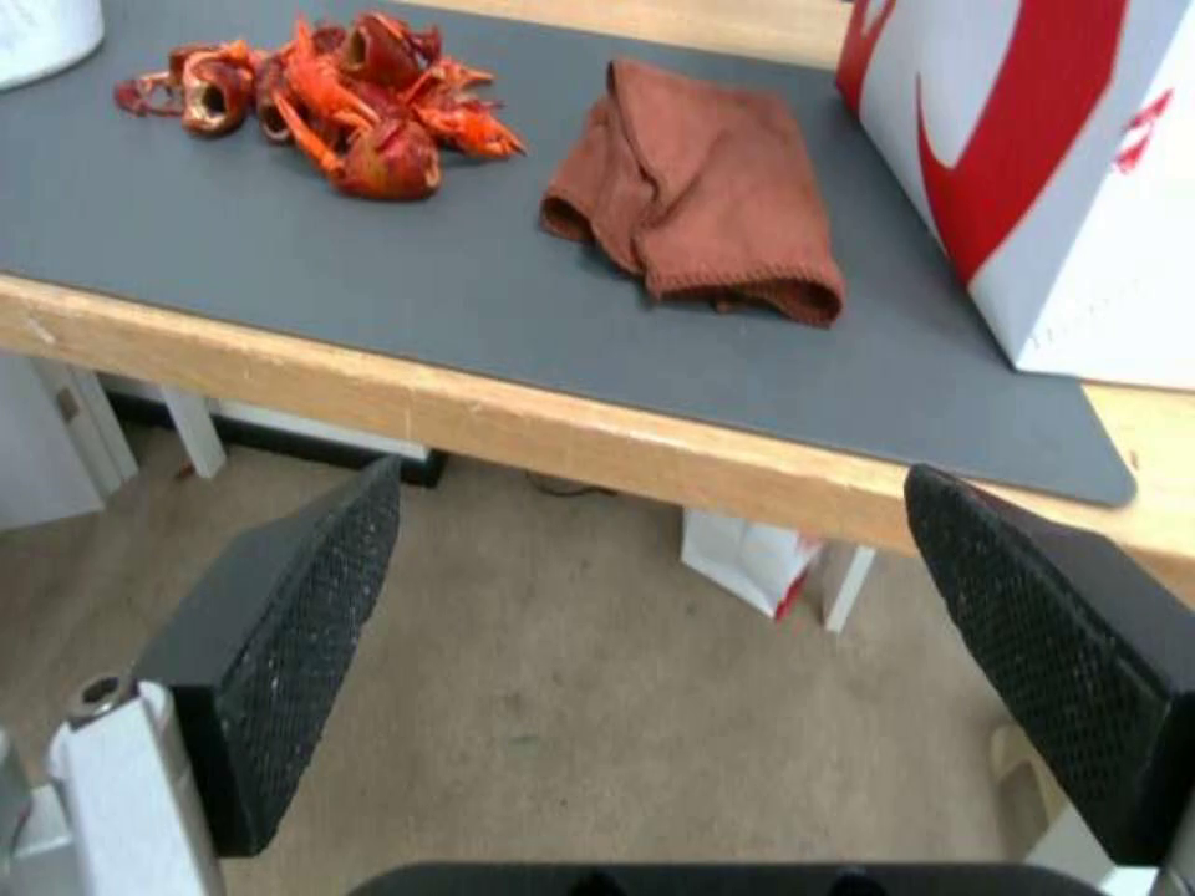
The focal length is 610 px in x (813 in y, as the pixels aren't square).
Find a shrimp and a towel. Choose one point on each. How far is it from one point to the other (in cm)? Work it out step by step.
Shrimp: pixel (336, 98), depth ≈ 30.1 cm
Towel: pixel (697, 186), depth ≈ 30.6 cm
Offset in the image plane ≈ 18.4 cm
Depth offset = 30.6 − 30.1 = 0.5 cm
Straight-line distance = √(offset in the image plane² + depth offset²) = √(18.4² + 0.5²) = 18.4 cm
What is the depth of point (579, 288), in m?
0.27
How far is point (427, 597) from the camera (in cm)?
103.0
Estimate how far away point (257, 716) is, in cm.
7.4
